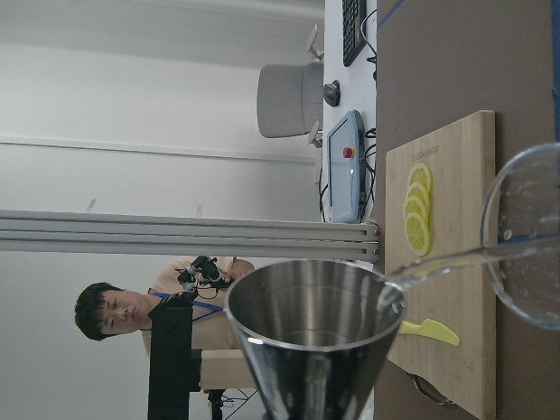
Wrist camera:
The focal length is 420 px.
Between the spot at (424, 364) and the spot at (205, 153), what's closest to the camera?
the spot at (424, 364)
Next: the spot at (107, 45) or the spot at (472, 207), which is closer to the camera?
the spot at (472, 207)
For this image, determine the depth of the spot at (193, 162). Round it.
2.7 m
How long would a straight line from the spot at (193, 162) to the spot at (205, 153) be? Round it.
0.1 m
